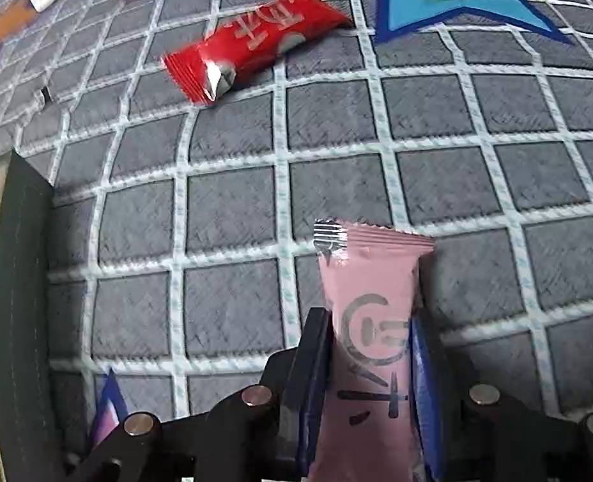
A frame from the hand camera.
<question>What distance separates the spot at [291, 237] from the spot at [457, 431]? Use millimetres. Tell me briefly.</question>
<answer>A string stretched from the spot at [291, 237] to the spot at [457, 431] would measure 90 mm.</answer>
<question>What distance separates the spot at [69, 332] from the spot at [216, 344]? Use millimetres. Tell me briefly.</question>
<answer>A string stretched from the spot at [69, 332] to the spot at [216, 344] would measure 69 mm.</answer>
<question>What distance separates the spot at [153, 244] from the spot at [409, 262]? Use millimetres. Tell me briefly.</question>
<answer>A string stretched from the spot at [153, 244] to the spot at [409, 262] would measure 98 mm.</answer>
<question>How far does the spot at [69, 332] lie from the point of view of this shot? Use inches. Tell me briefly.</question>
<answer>The camera sees the spot at [69, 332] at a depth of 5.6 in.</answer>
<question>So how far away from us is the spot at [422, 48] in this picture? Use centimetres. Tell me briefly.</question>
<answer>Relative to the camera, the spot at [422, 48] sits at a depth of 17.0 cm.</answer>
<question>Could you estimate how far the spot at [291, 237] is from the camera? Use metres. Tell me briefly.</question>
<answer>The depth of the spot at [291, 237] is 0.142 m.</answer>
